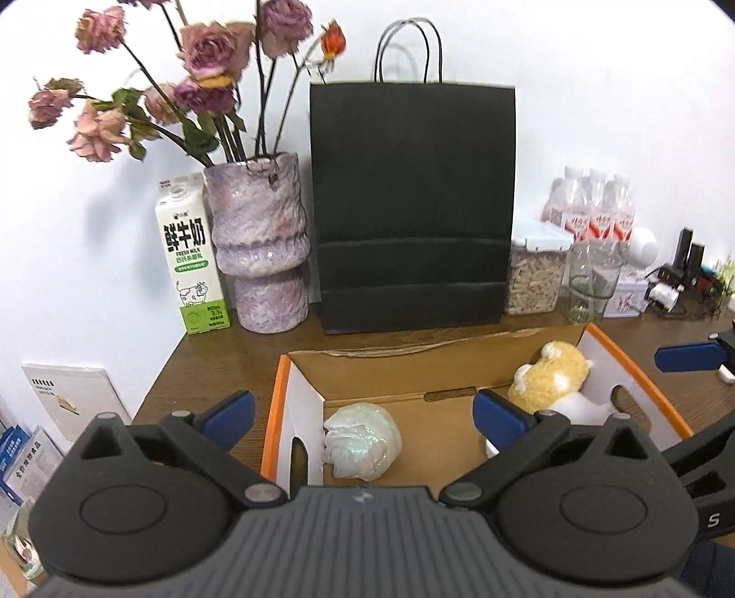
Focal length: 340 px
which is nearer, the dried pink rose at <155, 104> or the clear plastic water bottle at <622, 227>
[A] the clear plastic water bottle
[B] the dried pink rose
[B] the dried pink rose

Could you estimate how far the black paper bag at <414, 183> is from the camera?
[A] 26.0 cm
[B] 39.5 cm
[B] 39.5 cm

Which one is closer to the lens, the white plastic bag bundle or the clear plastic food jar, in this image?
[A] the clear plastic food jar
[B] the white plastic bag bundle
[B] the white plastic bag bundle

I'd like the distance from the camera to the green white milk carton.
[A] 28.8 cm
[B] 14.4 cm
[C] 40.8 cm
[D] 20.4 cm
[C] 40.8 cm

